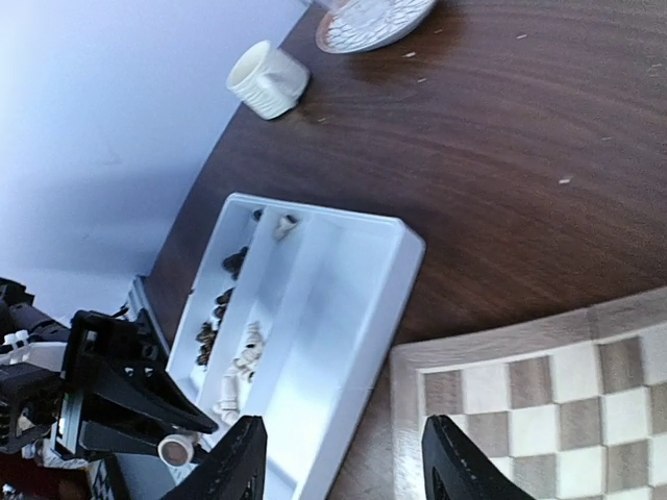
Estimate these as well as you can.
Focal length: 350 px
Input: The surface at <523, 206> — depth? In inches, please.
Output: The z-distance from the camera to the surface at <523, 206> is 9.7 inches.
Input: Checking: how far is the surface at <610, 111> from my camera right now? In inches, please.
Output: The distance from the camera to the surface at <610, 111> is 8.5 inches.
Input: Tell which is farther away: the surface at <389, 169> or the surface at <631, 314>.
Output: Between the surface at <631, 314> and the surface at <389, 169>, the one that lies farther from the camera is the surface at <389, 169>.
Input: Is the surface at <399, 442> more than 4 inches from where the picture was taken?
Output: Yes
Input: Estimate the camera's range to the surface at <162, 329>. In inches, please.
Output: The depth of the surface at <162, 329> is 21.1 inches.
Input: So how far is the surface at <389, 169> from the surface at <217, 450>? In inches, please.
Output: In the real scene, the surface at <389, 169> and the surface at <217, 450> are separated by 12.2 inches, point to point.
